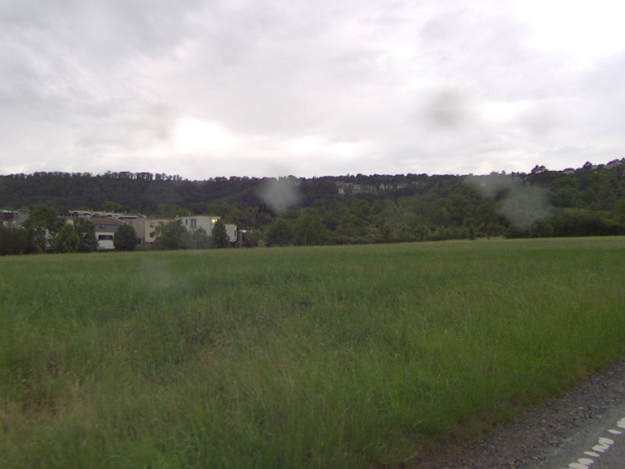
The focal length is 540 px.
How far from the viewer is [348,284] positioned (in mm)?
9899

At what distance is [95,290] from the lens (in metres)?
8.56

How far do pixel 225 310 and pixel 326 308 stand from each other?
5.19ft

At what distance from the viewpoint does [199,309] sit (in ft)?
23.2

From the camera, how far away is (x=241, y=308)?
24.8 ft

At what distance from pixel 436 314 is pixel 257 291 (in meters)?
2.99

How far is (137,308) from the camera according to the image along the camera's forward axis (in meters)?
7.63

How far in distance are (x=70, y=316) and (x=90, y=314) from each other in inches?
10.7

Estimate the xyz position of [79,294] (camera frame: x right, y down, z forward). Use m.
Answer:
(-3.62, 0.91, 7.94)

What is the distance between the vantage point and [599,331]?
754 centimetres

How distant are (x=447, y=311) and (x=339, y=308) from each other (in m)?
1.54

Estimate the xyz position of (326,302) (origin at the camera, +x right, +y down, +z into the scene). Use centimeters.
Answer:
(18, 105, 877)

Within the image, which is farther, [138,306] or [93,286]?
[93,286]

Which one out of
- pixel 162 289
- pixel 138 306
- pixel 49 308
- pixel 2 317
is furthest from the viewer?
pixel 162 289

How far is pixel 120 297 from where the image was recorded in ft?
26.2

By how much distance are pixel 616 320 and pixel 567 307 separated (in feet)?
1.97

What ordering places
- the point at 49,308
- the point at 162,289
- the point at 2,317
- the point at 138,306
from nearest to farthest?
the point at 2,317 → the point at 49,308 → the point at 138,306 → the point at 162,289

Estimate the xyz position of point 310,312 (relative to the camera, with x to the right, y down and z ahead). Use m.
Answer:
(-0.06, 1.07, 7.83)

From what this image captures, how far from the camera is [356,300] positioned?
797cm

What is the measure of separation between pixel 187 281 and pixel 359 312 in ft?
12.4

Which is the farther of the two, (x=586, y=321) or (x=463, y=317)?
(x=586, y=321)

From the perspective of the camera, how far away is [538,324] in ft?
24.4

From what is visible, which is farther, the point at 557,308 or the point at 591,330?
the point at 557,308
